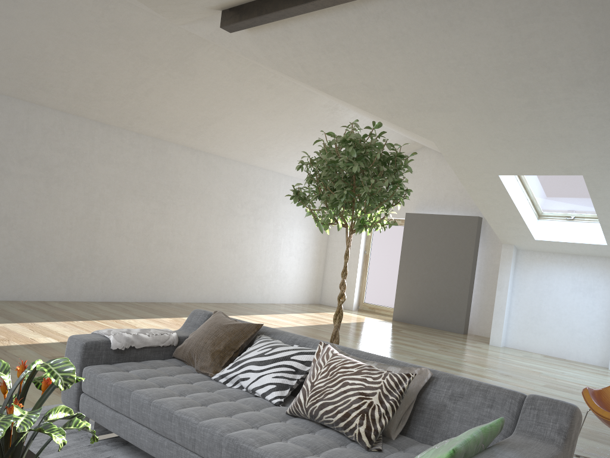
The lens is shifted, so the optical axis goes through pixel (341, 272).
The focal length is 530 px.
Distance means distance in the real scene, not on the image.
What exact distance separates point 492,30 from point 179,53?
4.10m

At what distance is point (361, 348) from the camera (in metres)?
7.00

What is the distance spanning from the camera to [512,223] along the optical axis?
811 centimetres

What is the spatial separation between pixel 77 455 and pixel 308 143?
8.12 metres

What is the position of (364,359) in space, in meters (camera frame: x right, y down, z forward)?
(0.11, 0.42, 2.57)

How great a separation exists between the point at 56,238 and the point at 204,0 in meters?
4.47

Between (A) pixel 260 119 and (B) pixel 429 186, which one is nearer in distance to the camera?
(A) pixel 260 119

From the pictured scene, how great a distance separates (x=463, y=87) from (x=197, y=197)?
5.64 m

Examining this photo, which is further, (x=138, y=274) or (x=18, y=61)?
(x=138, y=274)

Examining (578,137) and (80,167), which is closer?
(578,137)

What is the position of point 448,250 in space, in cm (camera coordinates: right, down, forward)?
(208, -43, 1027)

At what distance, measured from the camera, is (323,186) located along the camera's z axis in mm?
3164

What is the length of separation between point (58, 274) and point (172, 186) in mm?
2381

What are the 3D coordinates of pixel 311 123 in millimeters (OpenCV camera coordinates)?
(-533, -2620, 9295)

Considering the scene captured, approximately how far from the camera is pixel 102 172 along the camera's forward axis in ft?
27.0

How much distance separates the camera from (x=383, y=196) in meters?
3.11

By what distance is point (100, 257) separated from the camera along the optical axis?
27.4 ft

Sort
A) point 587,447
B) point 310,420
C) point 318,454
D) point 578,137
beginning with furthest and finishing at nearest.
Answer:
1. point 578,137
2. point 587,447
3. point 310,420
4. point 318,454

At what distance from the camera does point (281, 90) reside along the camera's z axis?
8125 millimetres

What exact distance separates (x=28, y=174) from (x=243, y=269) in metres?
4.26

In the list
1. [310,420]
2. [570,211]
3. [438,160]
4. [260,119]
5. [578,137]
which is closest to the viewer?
[310,420]

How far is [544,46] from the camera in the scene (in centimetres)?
473

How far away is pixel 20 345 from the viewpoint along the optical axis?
4.87m
